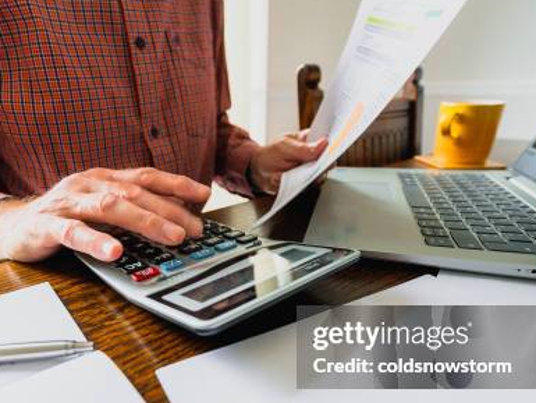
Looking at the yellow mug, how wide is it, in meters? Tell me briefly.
Best guess: 0.088m.
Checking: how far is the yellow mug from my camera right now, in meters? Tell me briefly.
0.590m, roughly.
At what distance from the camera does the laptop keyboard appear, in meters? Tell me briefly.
About 0.349m.
